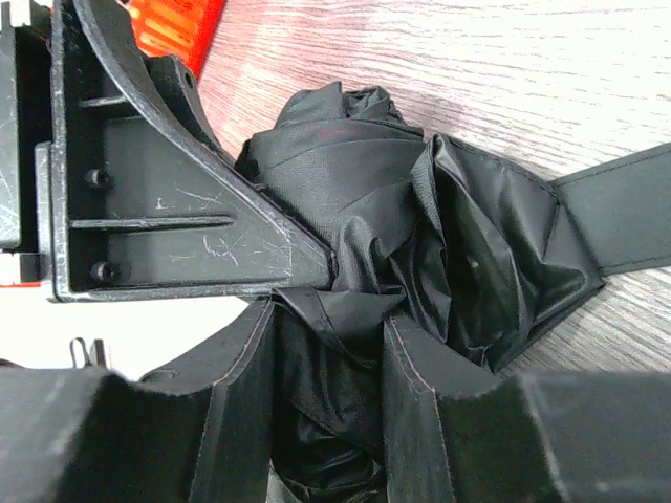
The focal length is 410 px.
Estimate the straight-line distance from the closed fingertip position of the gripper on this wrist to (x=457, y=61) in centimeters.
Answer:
10.3

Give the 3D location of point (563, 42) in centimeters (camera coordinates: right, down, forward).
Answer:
(7.0, -6.4, 12.5)

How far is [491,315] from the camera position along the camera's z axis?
119 mm

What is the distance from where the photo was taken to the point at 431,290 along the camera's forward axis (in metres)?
0.12

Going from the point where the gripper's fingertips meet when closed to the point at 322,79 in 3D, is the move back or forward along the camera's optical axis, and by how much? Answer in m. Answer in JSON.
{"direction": "forward", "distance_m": 0.081}

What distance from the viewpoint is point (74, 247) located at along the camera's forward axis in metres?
0.12

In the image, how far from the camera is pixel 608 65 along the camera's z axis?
114 mm

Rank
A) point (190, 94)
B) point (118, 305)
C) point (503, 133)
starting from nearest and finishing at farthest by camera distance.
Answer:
point (503, 133), point (190, 94), point (118, 305)

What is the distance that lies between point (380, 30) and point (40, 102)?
0.15m

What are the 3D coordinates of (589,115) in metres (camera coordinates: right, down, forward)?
(0.071, -0.038, 0.115)

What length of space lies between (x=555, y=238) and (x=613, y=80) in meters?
0.05

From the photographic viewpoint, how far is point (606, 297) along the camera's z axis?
10.4 centimetres

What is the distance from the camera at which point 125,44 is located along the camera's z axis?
0.13 m

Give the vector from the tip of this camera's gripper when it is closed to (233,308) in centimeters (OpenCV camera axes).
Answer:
(-6.4, 1.9, 11.6)

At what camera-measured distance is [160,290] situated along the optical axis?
0.13 meters

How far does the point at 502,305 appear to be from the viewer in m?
0.12

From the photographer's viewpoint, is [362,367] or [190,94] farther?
[190,94]

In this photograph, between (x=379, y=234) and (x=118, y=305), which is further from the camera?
(x=118, y=305)

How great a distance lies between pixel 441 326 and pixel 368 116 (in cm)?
6.9

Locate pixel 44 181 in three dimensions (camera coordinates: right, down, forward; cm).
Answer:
(-8.7, -2.1, 12.1)

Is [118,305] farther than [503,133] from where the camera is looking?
Yes

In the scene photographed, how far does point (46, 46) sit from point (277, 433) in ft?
0.45

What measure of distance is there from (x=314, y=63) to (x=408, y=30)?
0.250 feet

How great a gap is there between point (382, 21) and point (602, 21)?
10.7 centimetres

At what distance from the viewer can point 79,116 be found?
0.408ft

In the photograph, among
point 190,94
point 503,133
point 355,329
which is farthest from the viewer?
point 190,94

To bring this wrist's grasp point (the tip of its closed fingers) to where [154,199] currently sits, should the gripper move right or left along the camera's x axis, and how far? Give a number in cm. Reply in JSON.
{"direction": "left", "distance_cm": 5.6}
